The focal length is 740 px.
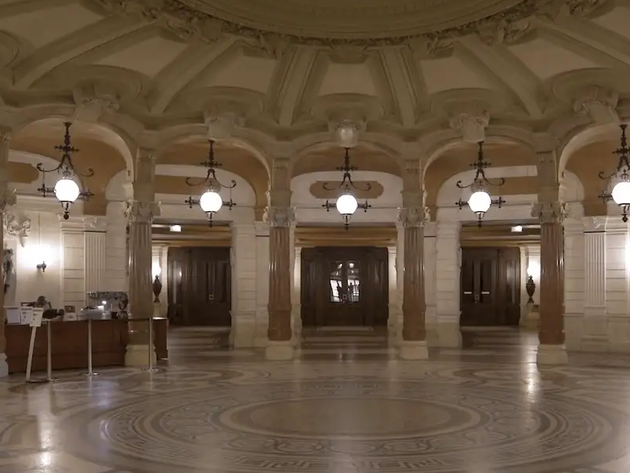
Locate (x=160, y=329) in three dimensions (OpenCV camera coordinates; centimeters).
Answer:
(-302, 184, 1479)

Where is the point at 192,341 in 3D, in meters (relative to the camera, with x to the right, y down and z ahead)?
(-3.32, 2.88, 20.55)

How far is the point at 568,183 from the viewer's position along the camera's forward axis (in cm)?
1654

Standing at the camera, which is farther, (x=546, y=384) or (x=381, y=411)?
(x=546, y=384)

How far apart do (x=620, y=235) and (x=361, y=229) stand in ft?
26.3

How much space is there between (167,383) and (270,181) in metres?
4.96

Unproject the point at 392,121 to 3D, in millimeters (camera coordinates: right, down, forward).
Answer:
(1501, -2221, 14229)

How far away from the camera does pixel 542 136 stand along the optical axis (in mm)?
13434

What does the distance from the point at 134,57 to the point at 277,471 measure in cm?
810

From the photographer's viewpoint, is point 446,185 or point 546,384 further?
point 446,185

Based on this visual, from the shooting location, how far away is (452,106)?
44.5ft

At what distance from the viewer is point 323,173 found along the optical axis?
61.4 feet

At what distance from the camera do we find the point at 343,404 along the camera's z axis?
909cm

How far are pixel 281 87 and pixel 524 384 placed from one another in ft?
21.8

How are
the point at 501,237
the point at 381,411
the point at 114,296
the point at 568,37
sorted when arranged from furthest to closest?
the point at 501,237 → the point at 114,296 → the point at 568,37 → the point at 381,411

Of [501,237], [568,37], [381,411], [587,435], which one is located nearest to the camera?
[587,435]

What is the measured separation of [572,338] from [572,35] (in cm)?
830

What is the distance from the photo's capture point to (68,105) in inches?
506

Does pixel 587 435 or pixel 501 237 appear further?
pixel 501 237

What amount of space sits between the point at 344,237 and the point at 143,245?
34.6 feet

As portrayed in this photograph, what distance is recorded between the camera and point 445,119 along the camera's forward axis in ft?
45.4

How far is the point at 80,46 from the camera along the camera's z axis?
1109cm

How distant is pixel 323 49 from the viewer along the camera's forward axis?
11520 millimetres
